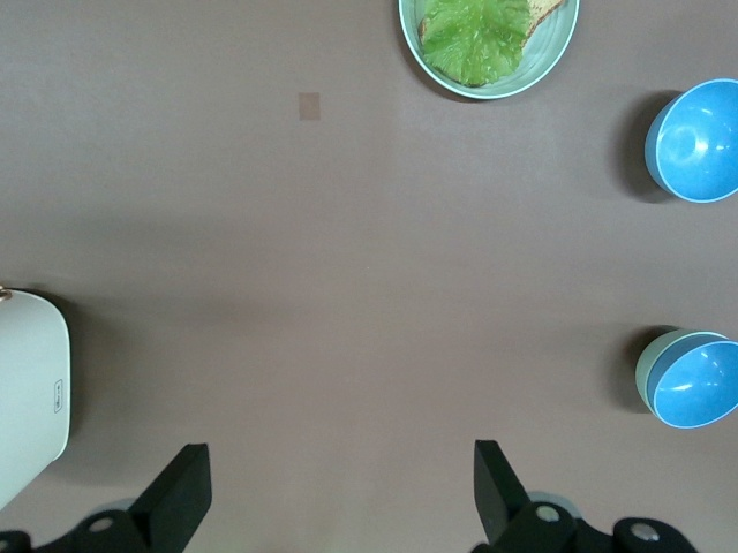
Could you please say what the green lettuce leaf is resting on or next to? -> Next to bread, on a pale-green plate
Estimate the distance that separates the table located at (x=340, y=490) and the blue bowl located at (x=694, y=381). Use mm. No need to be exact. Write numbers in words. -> five hundred five millimetres
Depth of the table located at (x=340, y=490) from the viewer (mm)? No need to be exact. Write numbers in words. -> six hundred thirty-six millimetres
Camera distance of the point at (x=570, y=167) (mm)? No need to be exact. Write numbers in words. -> five hundred forty-nine millimetres
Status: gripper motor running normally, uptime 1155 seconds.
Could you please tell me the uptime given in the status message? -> The uptime given is 1155 seconds.
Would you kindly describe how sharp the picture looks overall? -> Fairly sharp and clear
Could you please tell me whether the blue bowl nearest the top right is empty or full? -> The blue bowl nearest the top right is empty.
